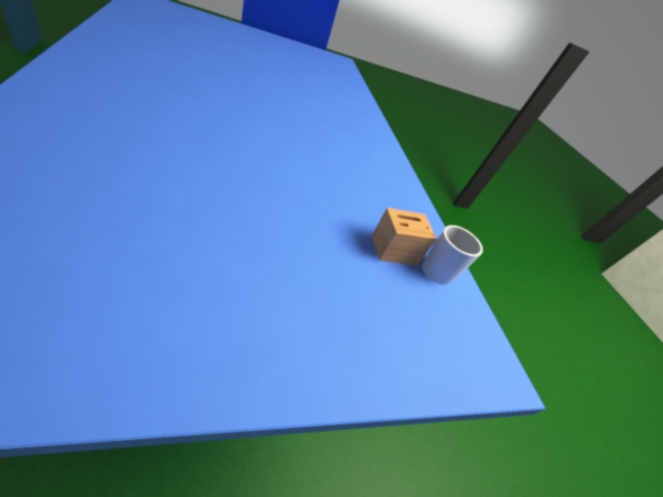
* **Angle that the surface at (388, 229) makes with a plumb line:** 0 deg
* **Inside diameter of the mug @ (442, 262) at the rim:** 0.069 meters
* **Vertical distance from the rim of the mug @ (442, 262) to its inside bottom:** 0.087 meters
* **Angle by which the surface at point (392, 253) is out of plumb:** 0 deg
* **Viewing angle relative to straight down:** 48 deg
